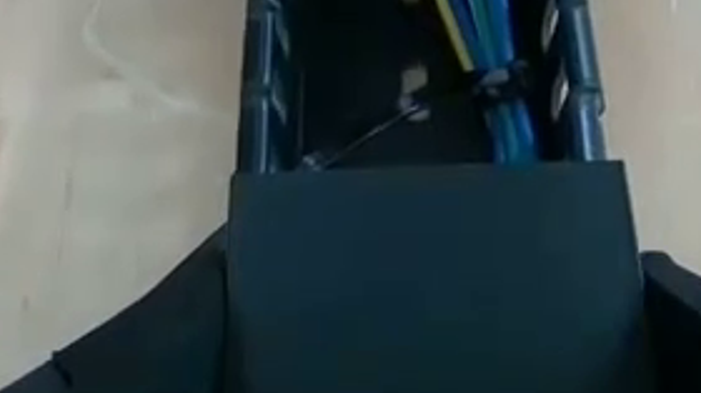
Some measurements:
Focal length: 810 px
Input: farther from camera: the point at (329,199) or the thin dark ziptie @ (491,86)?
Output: The thin dark ziptie @ (491,86)
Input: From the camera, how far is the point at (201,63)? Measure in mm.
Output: ~162 mm
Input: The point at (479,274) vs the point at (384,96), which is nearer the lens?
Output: The point at (479,274)
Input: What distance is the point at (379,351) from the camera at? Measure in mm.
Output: ~88 mm
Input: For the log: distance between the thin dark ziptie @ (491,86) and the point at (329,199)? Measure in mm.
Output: ~53 mm
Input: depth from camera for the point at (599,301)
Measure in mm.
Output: ~88 mm
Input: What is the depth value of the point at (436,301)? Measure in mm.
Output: ~89 mm
